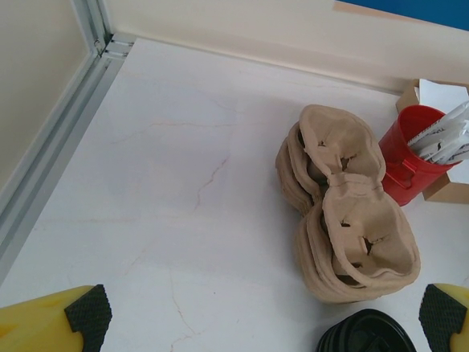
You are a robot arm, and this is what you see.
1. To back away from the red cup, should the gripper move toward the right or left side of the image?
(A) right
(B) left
B
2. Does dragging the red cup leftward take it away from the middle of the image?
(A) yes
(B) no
B
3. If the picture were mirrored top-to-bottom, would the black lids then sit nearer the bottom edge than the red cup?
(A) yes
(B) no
B
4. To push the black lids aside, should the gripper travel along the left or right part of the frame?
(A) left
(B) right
B
